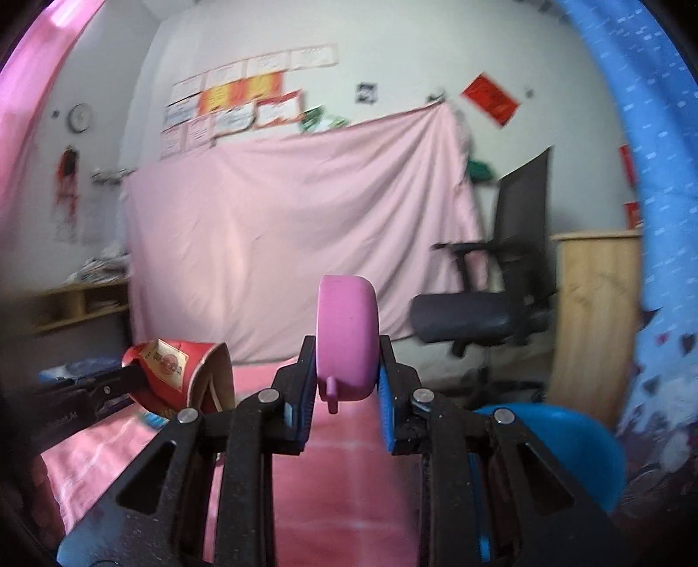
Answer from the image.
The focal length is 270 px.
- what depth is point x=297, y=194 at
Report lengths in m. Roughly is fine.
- ~1.2 m.
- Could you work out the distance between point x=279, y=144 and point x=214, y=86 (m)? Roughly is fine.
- ~0.7 m.
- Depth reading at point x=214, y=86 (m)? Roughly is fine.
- ~1.2 m.
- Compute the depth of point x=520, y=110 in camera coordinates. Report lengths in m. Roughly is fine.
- ~1.2 m.
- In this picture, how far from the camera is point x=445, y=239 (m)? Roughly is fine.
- ~1.2 m.
